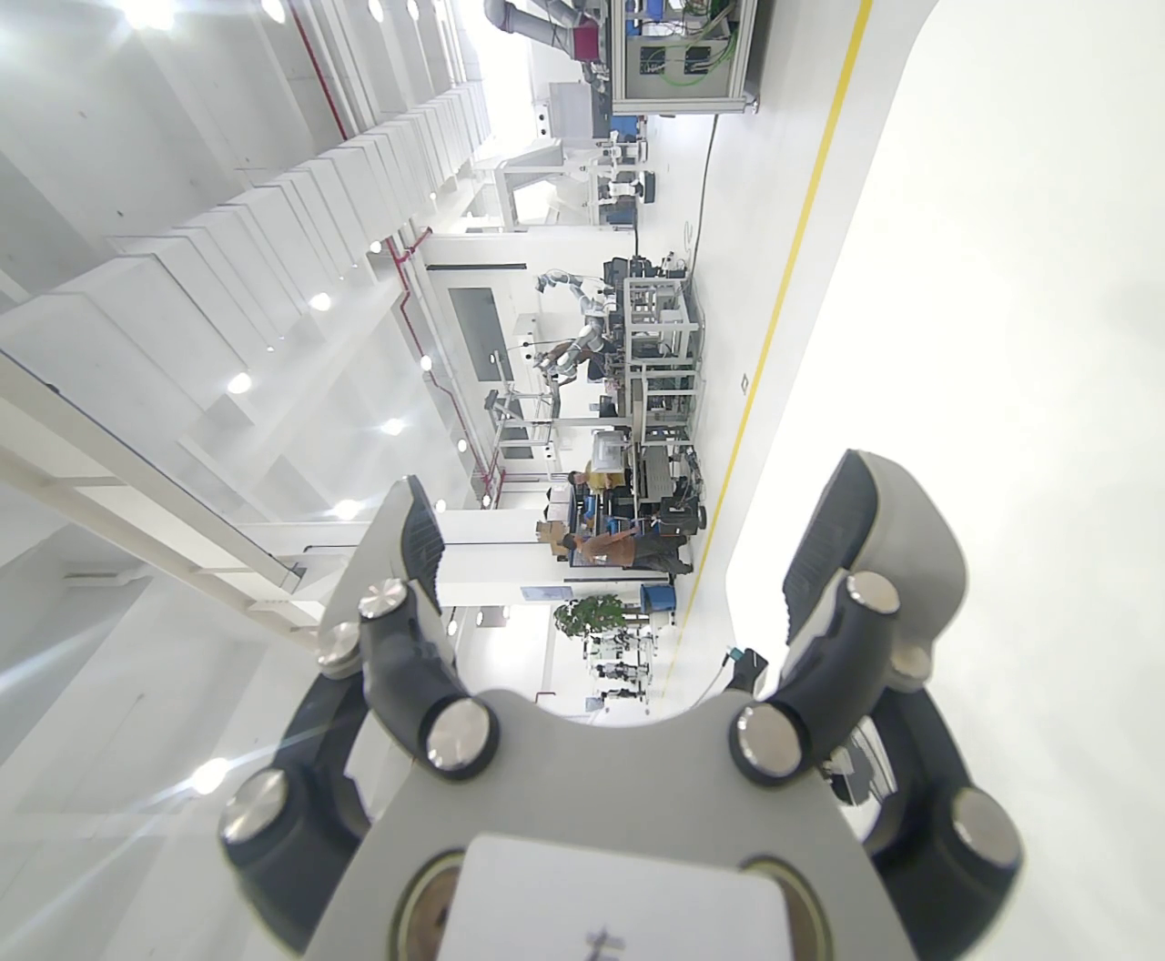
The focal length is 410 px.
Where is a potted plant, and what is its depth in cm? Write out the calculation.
Pixel: (590, 620)
Opposite edges: (555, 622), (625, 608)
Apparent size = √((625 − 555)² + (622 − 608)²) = 71 px
Physical size ≈ 109.4 cm
Depth = focal length × physical size / apparent size = 410 × 109.4 / 71 = 631.7 cm
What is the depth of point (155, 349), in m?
3.140
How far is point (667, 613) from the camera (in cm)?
629.8
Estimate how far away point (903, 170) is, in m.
0.374
